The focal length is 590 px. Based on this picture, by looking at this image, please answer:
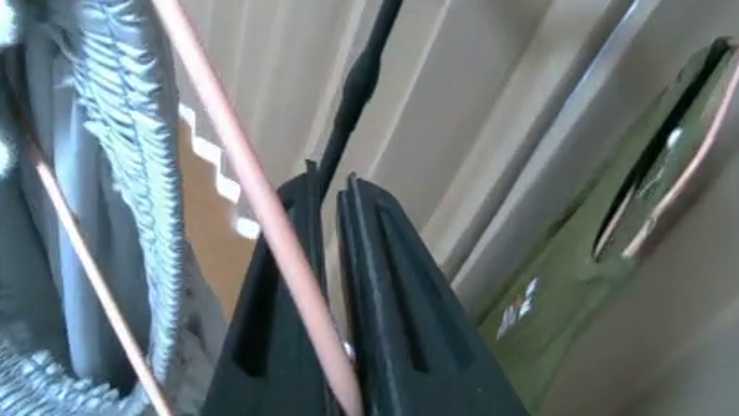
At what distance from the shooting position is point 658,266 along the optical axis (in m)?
0.655

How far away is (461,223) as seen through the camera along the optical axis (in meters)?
0.872

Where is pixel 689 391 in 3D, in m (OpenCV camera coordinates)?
(0.342, 0.199, 0.686)

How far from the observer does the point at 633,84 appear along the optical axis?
0.602 m

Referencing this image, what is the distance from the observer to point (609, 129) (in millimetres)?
635

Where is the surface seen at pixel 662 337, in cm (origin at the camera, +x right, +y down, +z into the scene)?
(31.2, 14.0, 68.3)

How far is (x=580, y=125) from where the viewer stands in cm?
66.6

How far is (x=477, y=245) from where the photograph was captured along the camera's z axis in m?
0.856

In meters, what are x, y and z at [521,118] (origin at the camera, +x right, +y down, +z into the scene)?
(0.176, -0.106, 0.731)

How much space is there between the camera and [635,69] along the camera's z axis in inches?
23.57

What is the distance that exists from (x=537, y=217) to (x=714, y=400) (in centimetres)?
26.2

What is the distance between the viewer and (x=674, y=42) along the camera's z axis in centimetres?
56.3

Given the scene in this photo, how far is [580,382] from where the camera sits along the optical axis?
784 mm
